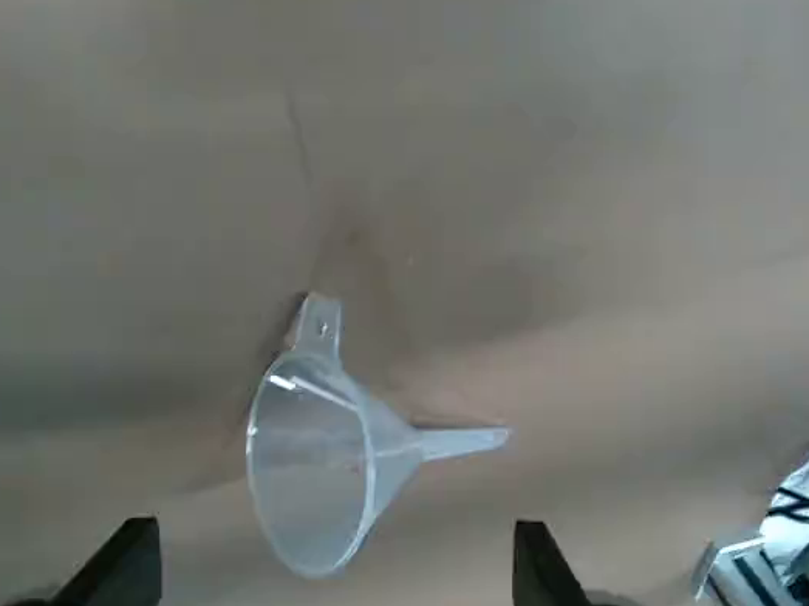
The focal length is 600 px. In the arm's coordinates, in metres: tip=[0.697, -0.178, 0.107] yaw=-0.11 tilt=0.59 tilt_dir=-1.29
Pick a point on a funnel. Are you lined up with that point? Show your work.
Funnel: at (330, 453)
Spot straight below the gripper: (287, 294)
Offset right in the image ≈ 0.011 m
Offset up in the image ≈ -0.094 m
Image right, in the arm's axes = (cos(yaw), sin(yaw)) = (cos(-0.11), sin(-0.11)) = (0.994, -0.110)
Image up, in the arm's axes = (-sin(yaw), cos(yaw)) = (0.110, 0.994)
Move = offset right × image right + offset up × image up = 0.011 × (0.994, -0.110) + (-0.094) × (0.110, 0.994) = (0.001, -0.095) m
New position = tip + move = (0.697, -0.178) + (0.001, -0.095) = (0.698, -0.273) m
Length of the move = √(0.001² + (-0.095)²) = 0.095 m
Lined up (within 0.02 m)? 0.095 ≥ 0.02, so no
